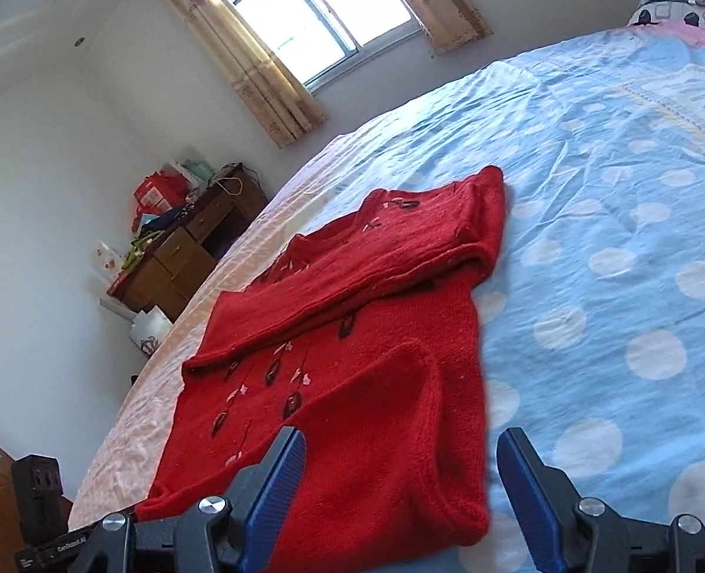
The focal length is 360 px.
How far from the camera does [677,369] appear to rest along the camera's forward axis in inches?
4.22

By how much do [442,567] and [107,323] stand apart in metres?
2.317

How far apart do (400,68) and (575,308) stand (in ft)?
7.186

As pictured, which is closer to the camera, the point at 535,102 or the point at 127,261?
the point at 535,102

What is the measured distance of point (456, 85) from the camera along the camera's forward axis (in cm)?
105.7

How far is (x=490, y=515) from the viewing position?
0.389 feet

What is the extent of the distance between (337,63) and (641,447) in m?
2.402

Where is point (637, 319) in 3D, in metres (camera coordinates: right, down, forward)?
(0.140, 0.011, 0.139)

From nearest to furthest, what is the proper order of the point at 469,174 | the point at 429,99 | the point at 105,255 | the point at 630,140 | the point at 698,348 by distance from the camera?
1. the point at 698,348
2. the point at 630,140
3. the point at 469,174
4. the point at 429,99
5. the point at 105,255

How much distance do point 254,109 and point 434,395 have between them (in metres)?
2.427

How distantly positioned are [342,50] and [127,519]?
8.035 ft

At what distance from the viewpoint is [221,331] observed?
0.428m

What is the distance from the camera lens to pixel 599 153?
269 mm

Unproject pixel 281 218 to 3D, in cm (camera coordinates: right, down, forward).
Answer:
(-15.0, -14.6, 75.1)

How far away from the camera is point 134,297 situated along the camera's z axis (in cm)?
189.4

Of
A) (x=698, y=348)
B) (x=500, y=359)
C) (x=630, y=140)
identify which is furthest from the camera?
(x=630, y=140)

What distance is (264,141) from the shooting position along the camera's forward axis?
2365 millimetres

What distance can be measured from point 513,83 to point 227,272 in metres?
0.737

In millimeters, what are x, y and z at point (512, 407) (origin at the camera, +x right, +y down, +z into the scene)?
(76, 57, 154)

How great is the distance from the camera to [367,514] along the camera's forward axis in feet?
0.469

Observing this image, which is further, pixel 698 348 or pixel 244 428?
pixel 244 428

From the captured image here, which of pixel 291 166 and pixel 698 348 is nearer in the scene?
pixel 698 348

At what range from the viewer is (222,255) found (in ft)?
7.002
